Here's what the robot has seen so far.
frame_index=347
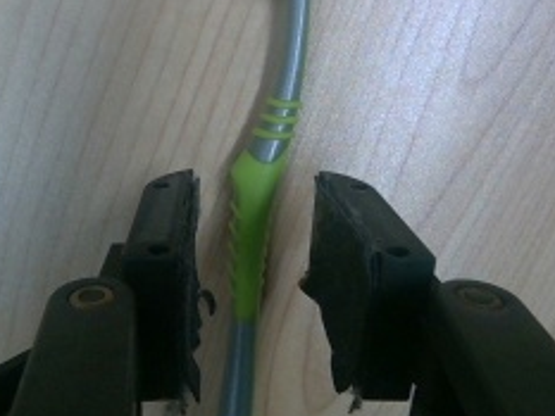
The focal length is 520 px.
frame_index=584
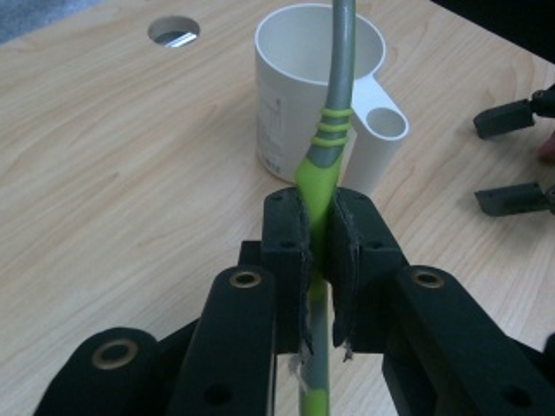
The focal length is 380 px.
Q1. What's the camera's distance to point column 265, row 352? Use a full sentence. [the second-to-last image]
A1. The camera's distance to point column 265, row 352 comes out to 132 mm.

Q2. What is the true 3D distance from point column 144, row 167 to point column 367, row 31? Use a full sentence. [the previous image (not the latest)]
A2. The distance from point column 144, row 167 to point column 367, row 31 is 60 mm.

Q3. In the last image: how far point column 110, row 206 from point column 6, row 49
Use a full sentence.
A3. Measured point to point, point column 110, row 206 and point column 6, row 49 are 204 mm apart.

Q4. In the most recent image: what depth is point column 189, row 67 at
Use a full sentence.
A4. The distance between the lens and point column 189, row 67 is 338 mm.

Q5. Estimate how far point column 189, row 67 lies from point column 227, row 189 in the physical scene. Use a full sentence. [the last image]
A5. The Euclidean distance from point column 227, row 189 to point column 189, row 67 measures 138 mm.

